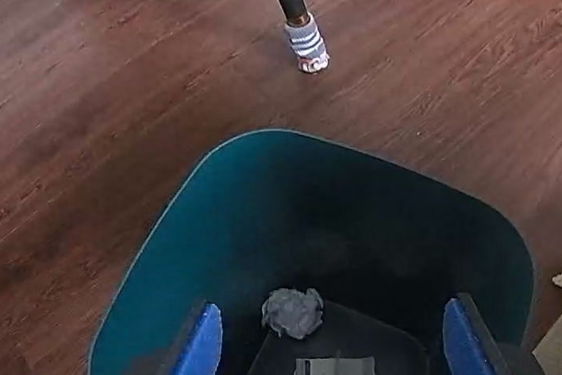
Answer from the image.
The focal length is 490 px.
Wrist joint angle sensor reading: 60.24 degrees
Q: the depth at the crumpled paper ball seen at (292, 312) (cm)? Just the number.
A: 48.3
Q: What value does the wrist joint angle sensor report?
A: 60.24 degrees
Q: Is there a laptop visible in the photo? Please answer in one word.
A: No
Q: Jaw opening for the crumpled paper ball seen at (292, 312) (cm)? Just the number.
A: 6.2
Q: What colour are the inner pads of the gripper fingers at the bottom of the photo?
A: The pads of the gripper fingers are blue.
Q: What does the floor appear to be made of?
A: Wood or wood-effect planks
